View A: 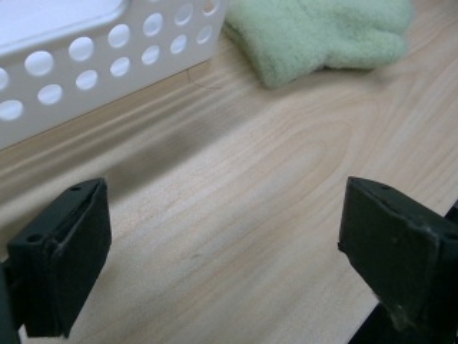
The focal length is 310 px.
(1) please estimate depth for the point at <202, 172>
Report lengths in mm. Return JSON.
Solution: {"answer_mm": 135}
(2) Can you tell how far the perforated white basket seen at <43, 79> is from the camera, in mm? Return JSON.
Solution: {"answer_mm": 102}
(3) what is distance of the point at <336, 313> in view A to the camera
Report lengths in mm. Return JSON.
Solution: {"answer_mm": 121}
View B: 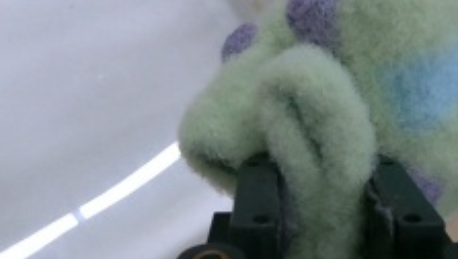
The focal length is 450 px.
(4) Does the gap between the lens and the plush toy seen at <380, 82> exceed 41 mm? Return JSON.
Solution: {"answer": true}
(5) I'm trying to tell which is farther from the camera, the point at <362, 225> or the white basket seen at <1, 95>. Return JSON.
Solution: {"answer": "white basket seen at <1, 95>"}
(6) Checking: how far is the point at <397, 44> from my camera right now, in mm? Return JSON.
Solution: {"answer_mm": 82}
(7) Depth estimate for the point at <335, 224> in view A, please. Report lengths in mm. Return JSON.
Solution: {"answer_mm": 139}
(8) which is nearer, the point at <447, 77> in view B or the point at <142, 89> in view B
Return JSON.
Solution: {"answer": "point at <447, 77> in view B"}
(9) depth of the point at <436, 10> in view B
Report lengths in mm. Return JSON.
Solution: {"answer_mm": 80}
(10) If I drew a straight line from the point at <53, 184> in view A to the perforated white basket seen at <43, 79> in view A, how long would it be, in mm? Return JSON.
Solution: {"answer_mm": 40}
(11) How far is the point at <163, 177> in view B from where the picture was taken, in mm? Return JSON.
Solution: {"answer_mm": 228}
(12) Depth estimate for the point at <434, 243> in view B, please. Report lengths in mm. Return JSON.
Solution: {"answer_mm": 68}
